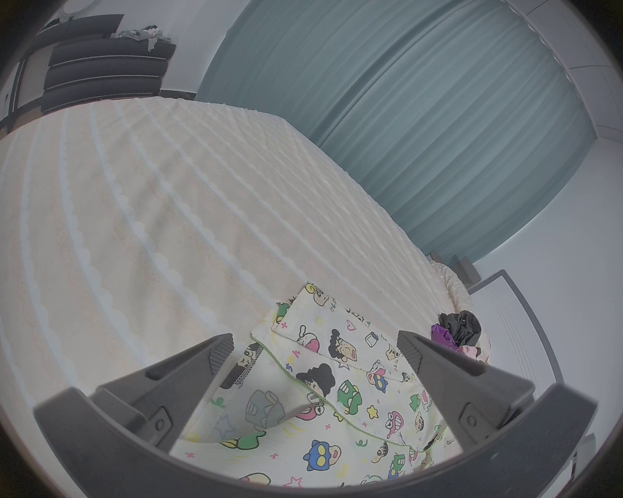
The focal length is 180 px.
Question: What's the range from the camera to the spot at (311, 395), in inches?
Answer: Estimated at 7.0 inches.

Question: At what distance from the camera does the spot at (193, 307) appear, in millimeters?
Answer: Its depth is about 165 millimeters.

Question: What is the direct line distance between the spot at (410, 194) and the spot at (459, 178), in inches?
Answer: 16.3 inches or so.

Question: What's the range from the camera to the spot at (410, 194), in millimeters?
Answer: I'd estimate 1221 millimeters.

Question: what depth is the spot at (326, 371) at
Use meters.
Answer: About 0.206 meters from the camera.

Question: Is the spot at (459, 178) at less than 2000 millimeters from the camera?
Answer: Yep

